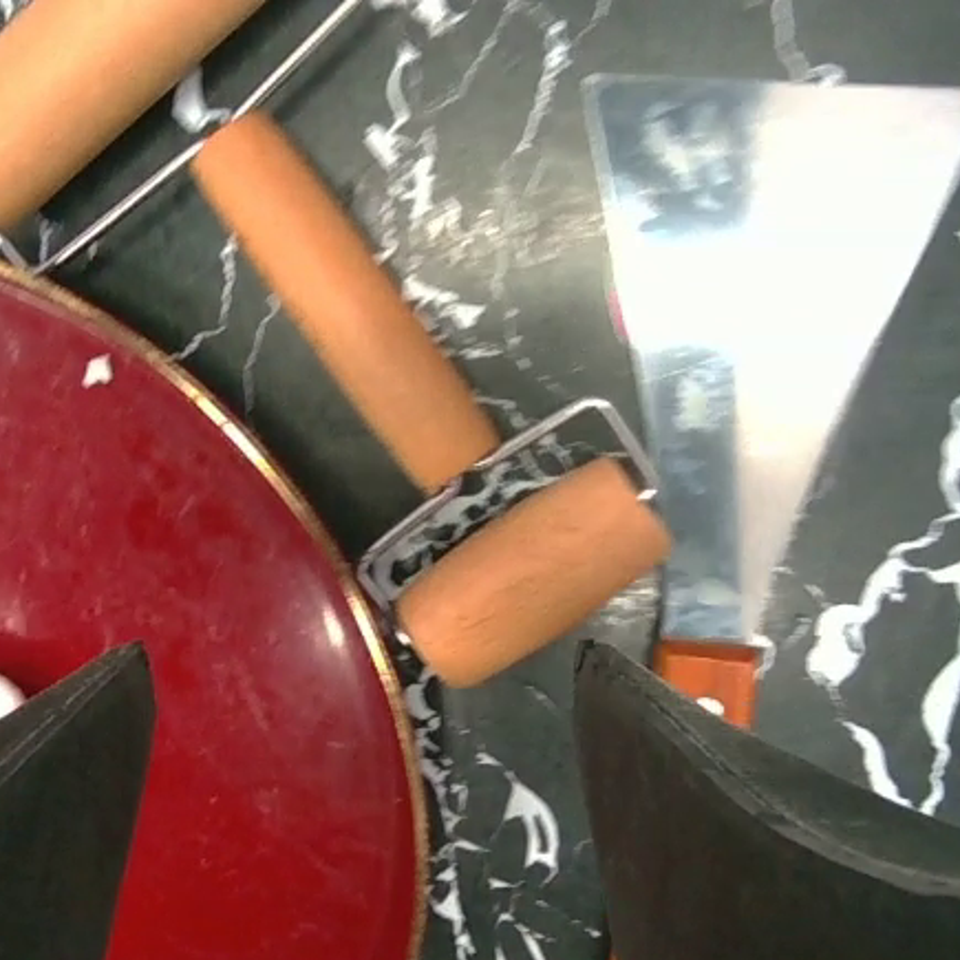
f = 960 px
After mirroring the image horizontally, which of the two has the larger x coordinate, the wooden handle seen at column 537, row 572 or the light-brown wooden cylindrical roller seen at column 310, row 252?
the light-brown wooden cylindrical roller
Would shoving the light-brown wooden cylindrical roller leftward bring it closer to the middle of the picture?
no
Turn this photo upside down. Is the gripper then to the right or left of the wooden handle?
right
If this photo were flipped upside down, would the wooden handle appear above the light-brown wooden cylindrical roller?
yes
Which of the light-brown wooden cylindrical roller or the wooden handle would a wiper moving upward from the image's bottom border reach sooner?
the wooden handle
